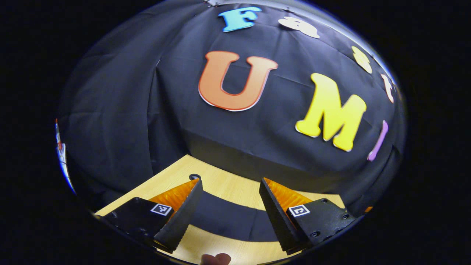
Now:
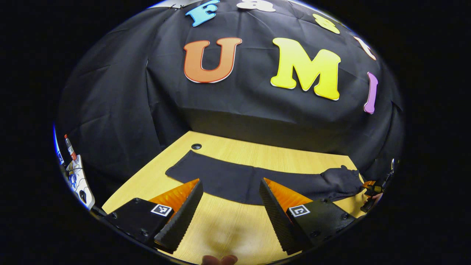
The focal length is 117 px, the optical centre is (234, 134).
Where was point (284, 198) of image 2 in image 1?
on the gripper
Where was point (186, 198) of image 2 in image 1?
on the gripper
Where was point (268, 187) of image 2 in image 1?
on the gripper
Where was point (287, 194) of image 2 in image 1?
on the gripper
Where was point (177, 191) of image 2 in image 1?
on the gripper
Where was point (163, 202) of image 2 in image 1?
on the gripper
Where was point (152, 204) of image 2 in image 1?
on the gripper
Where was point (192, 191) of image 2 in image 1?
on the gripper
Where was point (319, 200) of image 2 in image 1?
on the gripper
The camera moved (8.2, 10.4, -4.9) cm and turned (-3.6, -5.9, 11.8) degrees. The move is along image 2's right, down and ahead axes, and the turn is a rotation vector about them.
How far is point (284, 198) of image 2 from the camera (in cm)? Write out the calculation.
In image 1: it moves with the camera, so can't triangulate
Estimated depth ≈ 9.0 cm
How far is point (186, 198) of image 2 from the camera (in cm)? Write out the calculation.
In image 1: it moves with the camera, so can't triangulate
Estimated depth ≈ 8.9 cm
